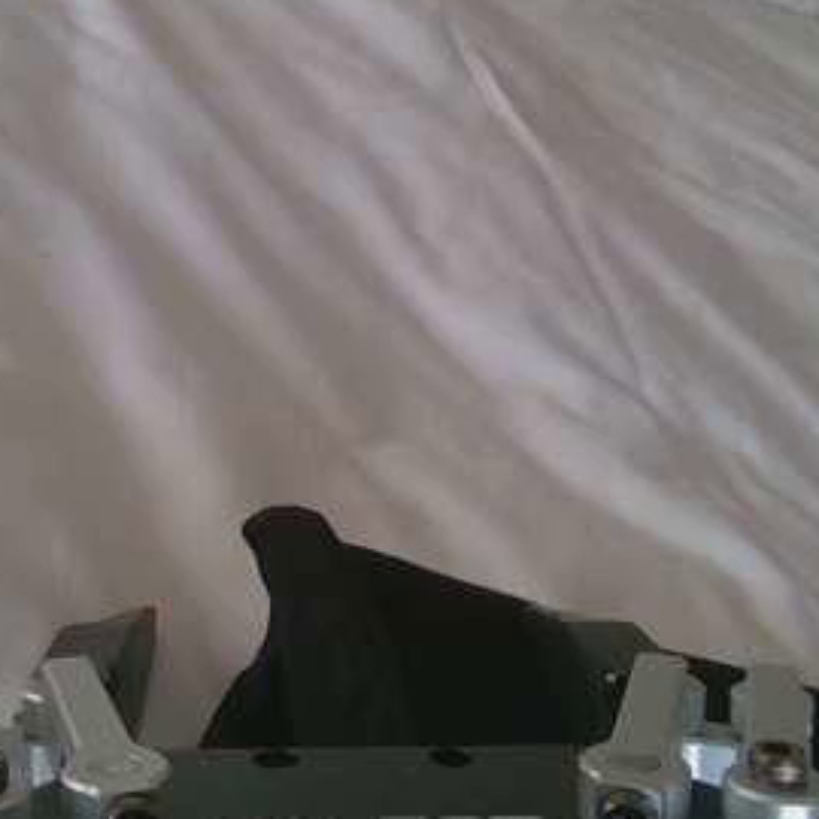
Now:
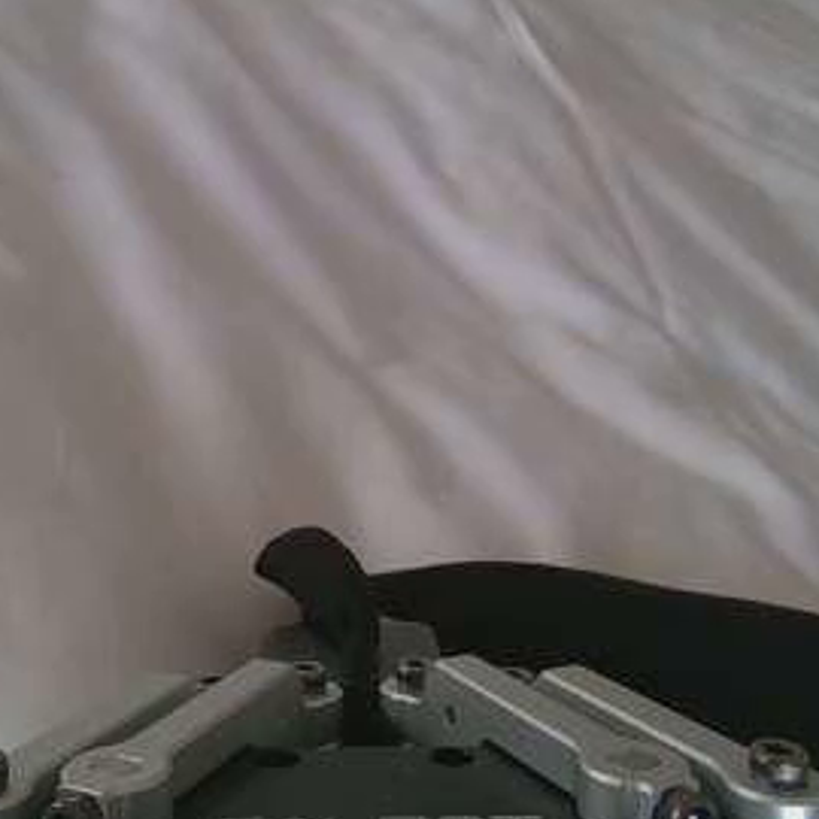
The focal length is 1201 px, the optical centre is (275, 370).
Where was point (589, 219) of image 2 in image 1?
[565, 282]
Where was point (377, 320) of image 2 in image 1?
[364, 395]
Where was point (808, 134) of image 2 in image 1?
[769, 182]
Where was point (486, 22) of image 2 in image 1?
[455, 76]
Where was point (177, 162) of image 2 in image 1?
[161, 236]
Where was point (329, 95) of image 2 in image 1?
[305, 158]
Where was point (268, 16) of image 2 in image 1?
[242, 76]
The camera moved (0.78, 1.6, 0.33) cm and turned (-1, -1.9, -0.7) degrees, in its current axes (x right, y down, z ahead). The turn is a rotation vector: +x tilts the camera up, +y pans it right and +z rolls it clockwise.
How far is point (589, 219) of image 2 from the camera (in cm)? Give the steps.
Same point in image 1: (565, 282)
Lens distortion: small
With the camera's turn undone = (565, 282) rotated by (1, 1.9, 0.7) degrees = (609, 264)
Parallax in y = 264 - 219 = 45 px
Pixels from centre = 264 - 370 = -106 px
Depth = (focal length · move down - pixels from centre · move ahead) / parallax = (1201 · 1.6 - (-106) · 0.33) / 45 = (1921.6 - (-34.98)) / 45 = 1956.58 / 45 = 43.5 cm
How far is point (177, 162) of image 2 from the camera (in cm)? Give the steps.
Same point in image 1: (161, 236)
Lens distortion: small
With the camera's turn undone = (161, 236) rotated by (1, 1.9, 0.7) degrees = (203, 214)
Parallax in y = 214 - 162 = 52 px
Pixels from centre = 214 - 370 = -156 px
Depth = (focal length · move down - pixels from centre · move ahead) / parallax = (1201 · 1.6 - (-156) · 0.33) / 52 = (1921.6 - (-51.48)) / 52 = 1973.08 / 52 = 37.9 cm
